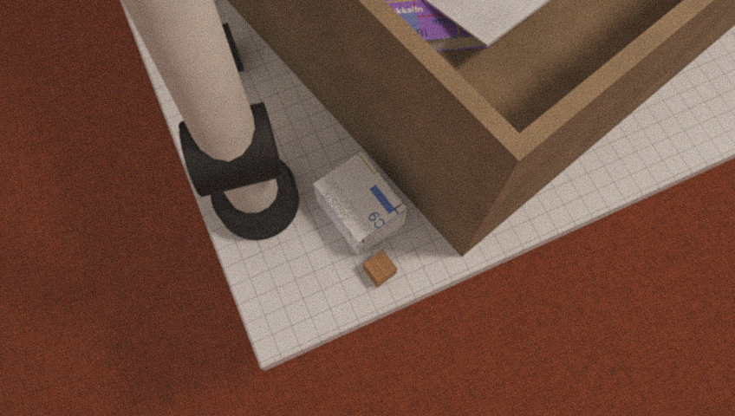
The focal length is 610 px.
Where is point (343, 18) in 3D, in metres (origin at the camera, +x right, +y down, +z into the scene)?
(-0.016, -0.131, 0.421)

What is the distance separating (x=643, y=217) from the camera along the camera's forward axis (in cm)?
123.5

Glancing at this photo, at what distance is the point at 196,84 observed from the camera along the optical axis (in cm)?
35.7

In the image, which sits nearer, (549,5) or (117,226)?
(549,5)

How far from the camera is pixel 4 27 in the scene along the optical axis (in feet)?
4.527

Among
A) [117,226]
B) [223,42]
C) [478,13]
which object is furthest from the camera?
[117,226]

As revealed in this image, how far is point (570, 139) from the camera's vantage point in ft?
1.426

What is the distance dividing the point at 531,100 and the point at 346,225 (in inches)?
9.28

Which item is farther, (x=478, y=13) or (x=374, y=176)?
(x=478, y=13)

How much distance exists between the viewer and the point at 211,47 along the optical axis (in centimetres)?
34.3

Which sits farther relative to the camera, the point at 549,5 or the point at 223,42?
the point at 549,5

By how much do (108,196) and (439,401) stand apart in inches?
30.54

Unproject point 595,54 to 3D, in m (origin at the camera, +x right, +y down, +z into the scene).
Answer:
(0.233, -0.157, 0.621)

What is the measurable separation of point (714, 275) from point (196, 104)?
3.790 ft

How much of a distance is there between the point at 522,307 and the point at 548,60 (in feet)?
2.174

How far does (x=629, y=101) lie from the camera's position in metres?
0.508

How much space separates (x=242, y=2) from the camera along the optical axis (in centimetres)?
60.2

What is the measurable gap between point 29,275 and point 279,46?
0.880 m

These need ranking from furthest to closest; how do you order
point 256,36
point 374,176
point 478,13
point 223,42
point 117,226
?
point 117,226 → point 256,36 → point 478,13 → point 374,176 → point 223,42

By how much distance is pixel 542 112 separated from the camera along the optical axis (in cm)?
59.9

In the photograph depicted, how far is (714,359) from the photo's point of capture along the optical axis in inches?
45.00

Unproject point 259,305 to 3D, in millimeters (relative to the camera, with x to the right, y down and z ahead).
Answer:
(-96, 87, 540)

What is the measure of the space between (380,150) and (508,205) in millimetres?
128
